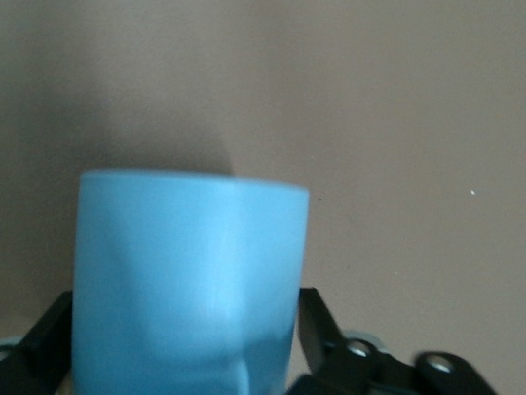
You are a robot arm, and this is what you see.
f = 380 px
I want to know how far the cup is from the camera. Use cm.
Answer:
10
